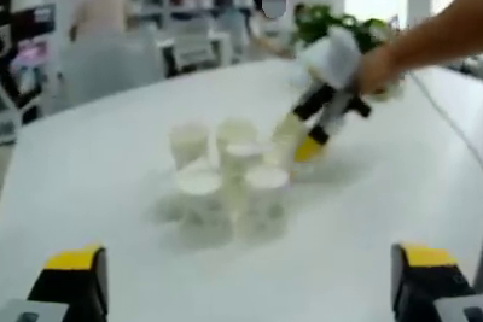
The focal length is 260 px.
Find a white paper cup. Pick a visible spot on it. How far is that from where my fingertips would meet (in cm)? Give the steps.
Where the fingertips would meet: at (236, 239), depth: about 12.4 cm
White paper cup: at (187, 138), depth: about 40.5 cm
Forward = object depth - fingertip depth = 40.5 - 12.4 = 28.1 cm
Right of the fingertips: about -8.3 cm
Down from the fingertips: about -5.3 cm
Straight-line distance = sqrt(forward^2 + right^2 + down^2) = sqrt(28.1^2 + (-8.3)^2 + (-5.3)^2) = 29.8 cm
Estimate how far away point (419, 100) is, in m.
0.787
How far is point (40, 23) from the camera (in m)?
1.909
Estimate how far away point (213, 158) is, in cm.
50.3
